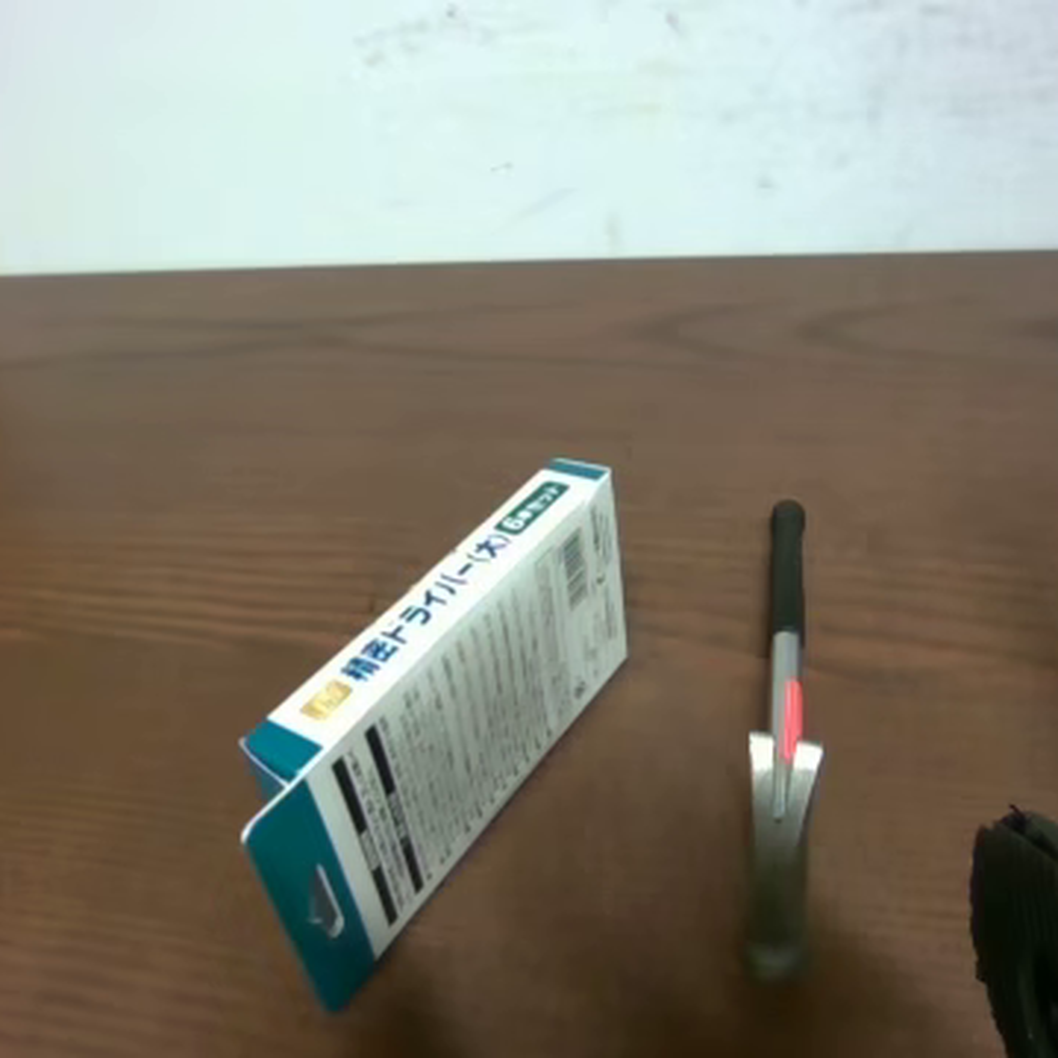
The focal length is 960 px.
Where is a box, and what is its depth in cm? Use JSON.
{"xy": [395, 750], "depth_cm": 23.0}
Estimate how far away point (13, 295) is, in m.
0.65
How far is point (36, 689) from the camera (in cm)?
34.6
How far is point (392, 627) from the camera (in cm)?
23.9
